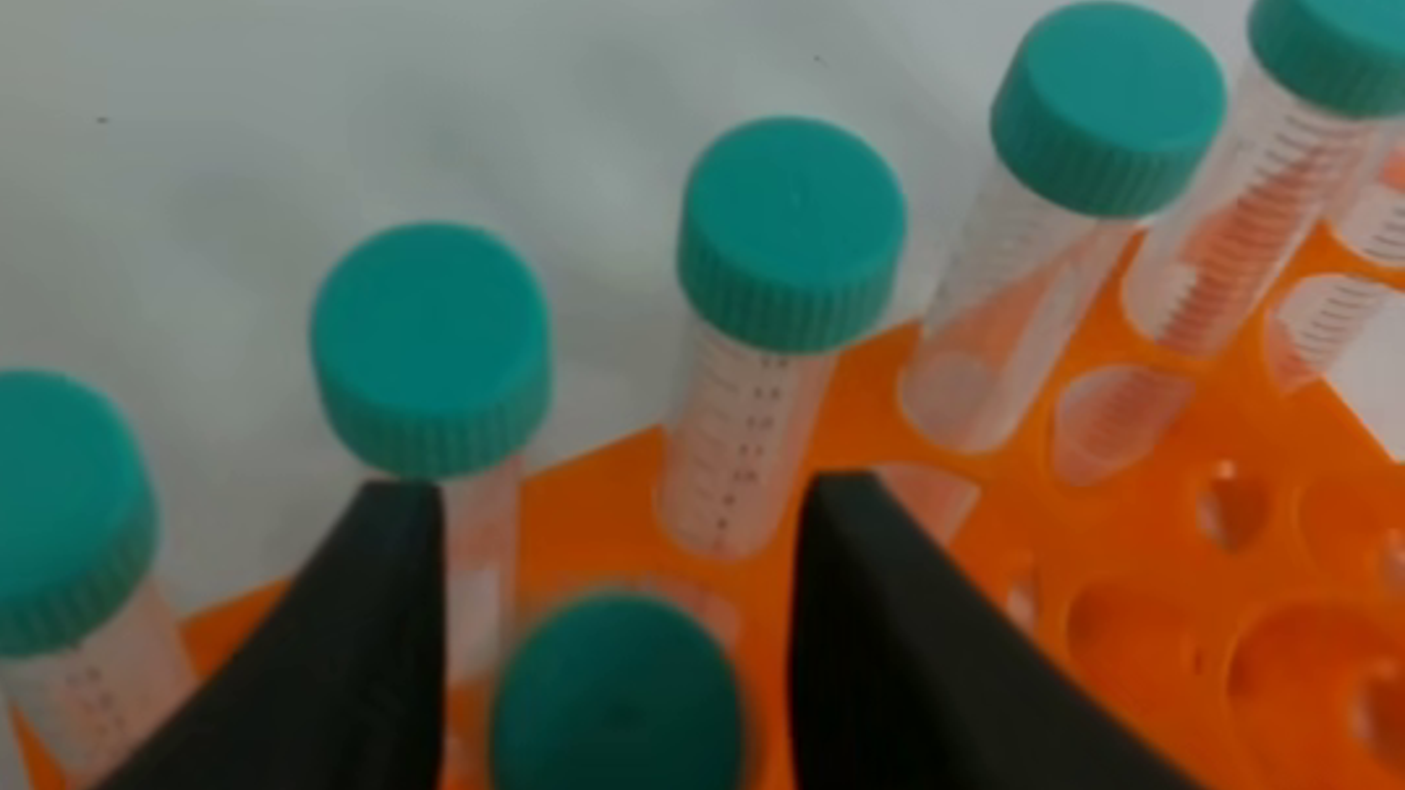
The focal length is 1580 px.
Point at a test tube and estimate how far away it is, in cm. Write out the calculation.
Location: (618, 710)
Edge pixels: (493, 706), (741, 706)
Span in pixels = 741 − 493 = 248 px
Actual span ≈ 1.7 cm
Depth = focal length × actual span / span in pixels = 1580 × 1.7 / 248 = 10.8 cm
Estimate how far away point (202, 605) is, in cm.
23.2
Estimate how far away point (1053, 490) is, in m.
0.196
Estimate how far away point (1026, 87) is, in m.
0.156
